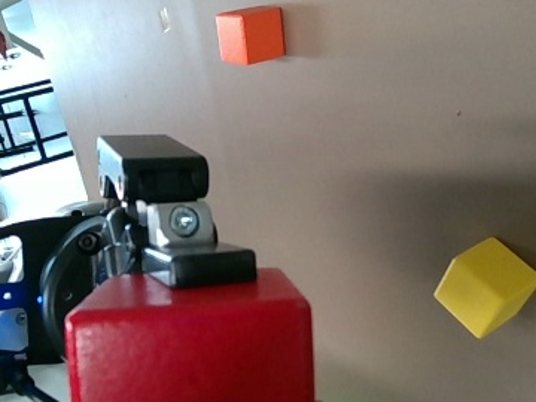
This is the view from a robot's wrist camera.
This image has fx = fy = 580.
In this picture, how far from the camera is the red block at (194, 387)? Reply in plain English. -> The depth of the red block at (194, 387) is 12.0 cm.
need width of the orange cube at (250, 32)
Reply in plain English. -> The real-world width of the orange cube at (250, 32) is close to 6.8 cm.
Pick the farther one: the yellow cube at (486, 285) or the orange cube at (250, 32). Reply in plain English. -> Measured from the camera, the farther of the yellow cube at (486, 285) and the orange cube at (250, 32) is the orange cube.
